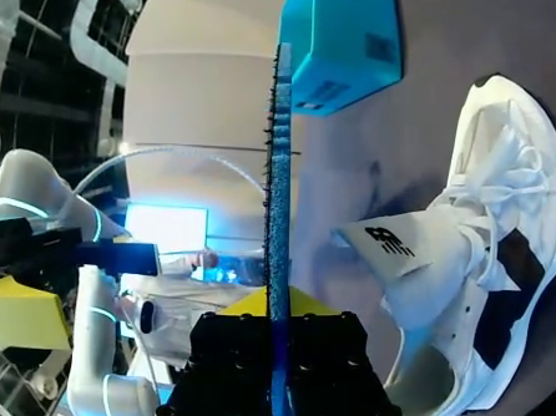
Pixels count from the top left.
Along the viewing direction, how far away is the surface at (x=187, y=187)?
=> 192 centimetres
What's the as-the-crow-flies distance from the surface at (x=187, y=187) to the surface at (x=101, y=262)?
=> 187 centimetres
From where this photo was taken, how far away is the surface at (x=170, y=229)?
=> 183 centimetres
Let me know the depth of the surface at (x=101, y=262).
=> 15 centimetres
Work out how much farther the surface at (x=59, y=123) lies from the camera than the surface at (x=438, y=238) does.
=> 333 centimetres
How far is the surface at (x=414, y=231) from where the picture was taken?
=> 12 centimetres
